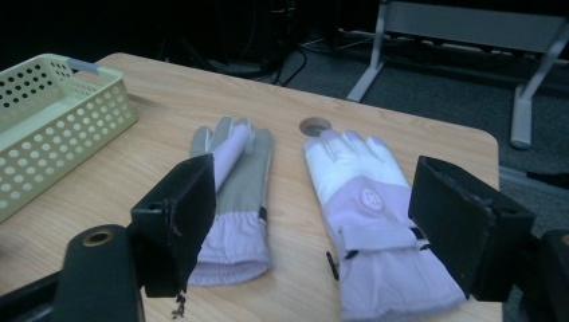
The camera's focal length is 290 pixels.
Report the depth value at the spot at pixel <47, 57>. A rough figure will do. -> 50 centimeters.
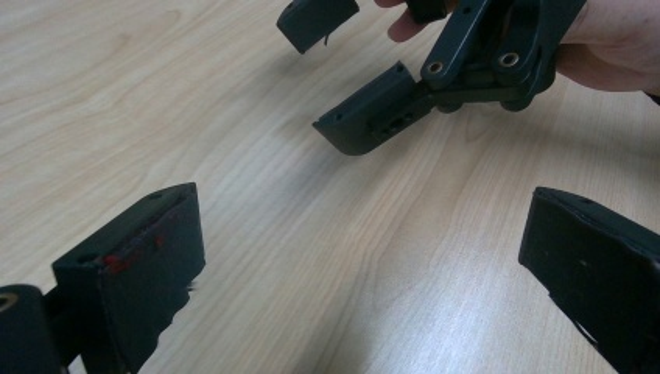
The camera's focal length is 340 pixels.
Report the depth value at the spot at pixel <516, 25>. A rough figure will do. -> 11 centimeters.
